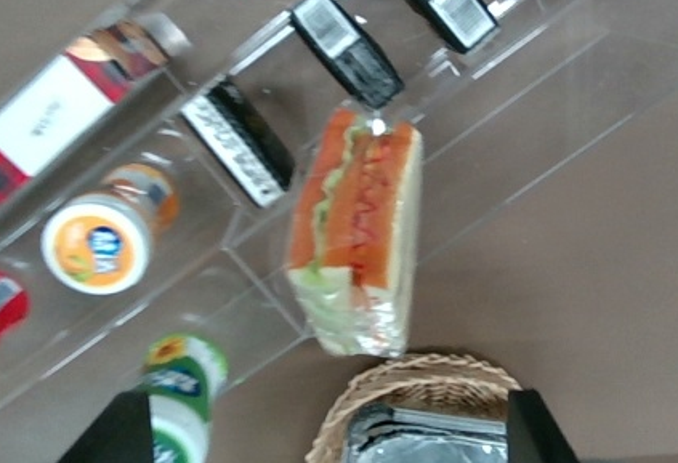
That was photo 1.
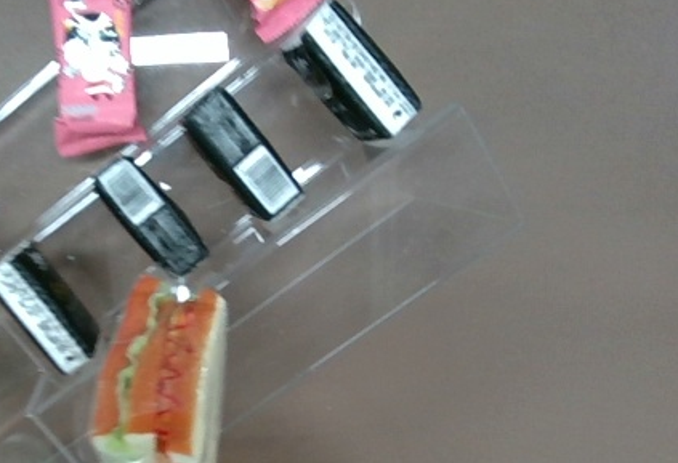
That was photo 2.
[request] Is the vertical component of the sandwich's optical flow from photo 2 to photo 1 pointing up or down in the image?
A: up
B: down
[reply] A
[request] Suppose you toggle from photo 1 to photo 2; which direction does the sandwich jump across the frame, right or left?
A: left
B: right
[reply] A
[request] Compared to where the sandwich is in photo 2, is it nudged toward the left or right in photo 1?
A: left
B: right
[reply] B
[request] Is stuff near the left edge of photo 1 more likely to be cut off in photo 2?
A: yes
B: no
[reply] A
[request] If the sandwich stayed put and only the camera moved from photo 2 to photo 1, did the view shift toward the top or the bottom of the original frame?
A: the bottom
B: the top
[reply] A
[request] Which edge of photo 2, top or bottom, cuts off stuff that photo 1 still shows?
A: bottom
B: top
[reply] A
